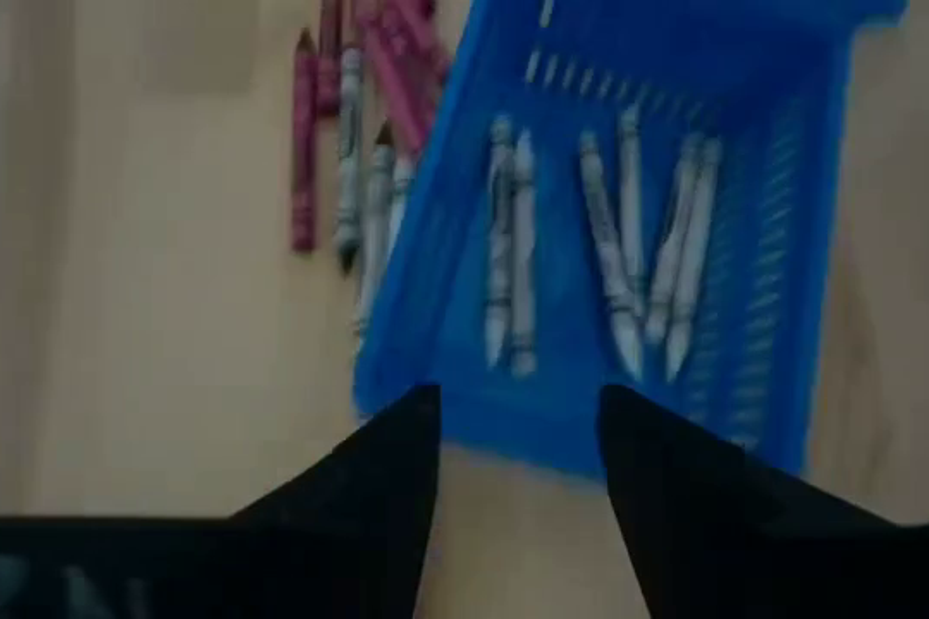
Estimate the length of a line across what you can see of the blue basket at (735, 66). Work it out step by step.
Physical size ≈ 11.4 cm
Opposite edges: (422, 166), (826, 256)
Size in the image = √((826 − 422)² + (256 − 166)²) = 414 px
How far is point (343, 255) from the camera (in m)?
0.198
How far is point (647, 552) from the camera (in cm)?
8.4
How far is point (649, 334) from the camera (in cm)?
19.4
